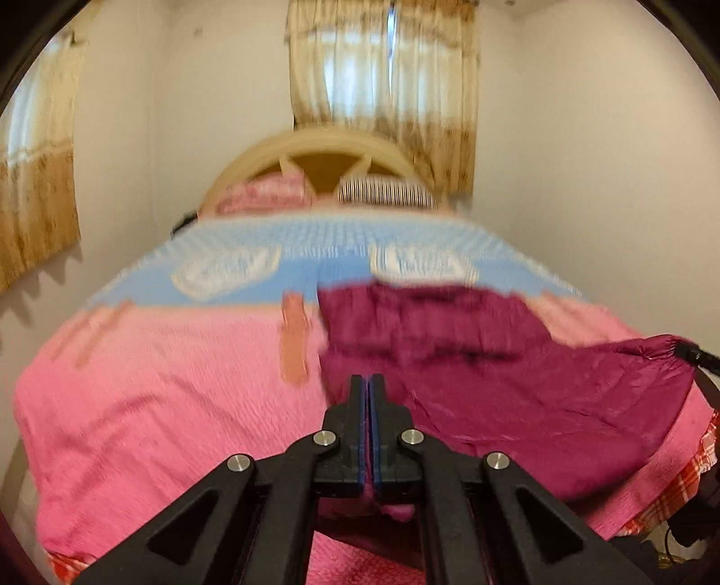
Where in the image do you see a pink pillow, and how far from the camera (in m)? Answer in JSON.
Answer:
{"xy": [266, 193], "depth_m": 1.364}

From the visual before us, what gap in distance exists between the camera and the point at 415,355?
0.351m

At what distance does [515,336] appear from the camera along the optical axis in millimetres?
394

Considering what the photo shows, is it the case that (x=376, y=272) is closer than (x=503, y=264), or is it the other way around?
(x=376, y=272)

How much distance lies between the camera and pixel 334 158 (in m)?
1.660

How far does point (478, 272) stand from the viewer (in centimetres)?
77.0

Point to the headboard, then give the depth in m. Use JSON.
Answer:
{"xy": [324, 152], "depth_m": 1.634}

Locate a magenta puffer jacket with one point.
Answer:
[495, 373]

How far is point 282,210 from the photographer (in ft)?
4.482

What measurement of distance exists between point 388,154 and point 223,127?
119.0 cm

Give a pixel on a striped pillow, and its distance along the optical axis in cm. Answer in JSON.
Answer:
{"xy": [386, 193], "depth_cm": 155.1}

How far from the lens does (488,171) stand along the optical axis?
1.799 meters

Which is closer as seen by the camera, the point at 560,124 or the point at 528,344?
the point at 528,344

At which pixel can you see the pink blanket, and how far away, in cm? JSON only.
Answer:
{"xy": [157, 383], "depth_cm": 32.1}

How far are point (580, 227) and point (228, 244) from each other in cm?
186.7

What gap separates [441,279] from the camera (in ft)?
2.278

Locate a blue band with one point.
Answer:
[314,251]

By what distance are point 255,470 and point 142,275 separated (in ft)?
2.886

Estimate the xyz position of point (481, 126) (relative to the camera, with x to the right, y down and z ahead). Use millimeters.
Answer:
(903, -1386, 1616)

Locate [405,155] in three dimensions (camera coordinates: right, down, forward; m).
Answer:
(0.302, -1.066, 1.692)

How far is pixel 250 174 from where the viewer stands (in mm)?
1638

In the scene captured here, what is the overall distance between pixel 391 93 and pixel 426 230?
1.175 metres

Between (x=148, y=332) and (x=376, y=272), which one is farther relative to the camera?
(x=376, y=272)
